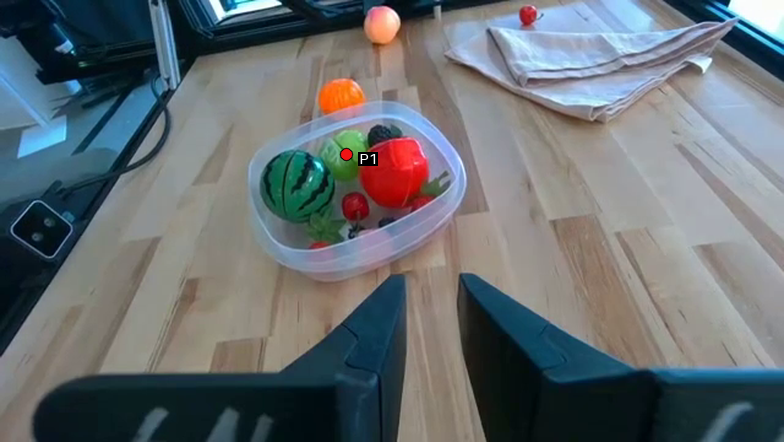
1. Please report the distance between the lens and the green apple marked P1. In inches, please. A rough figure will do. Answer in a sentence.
In camera coordinates, the green apple marked P1 has a depth of 13 in.
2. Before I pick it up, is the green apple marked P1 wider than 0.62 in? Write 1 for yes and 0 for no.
1
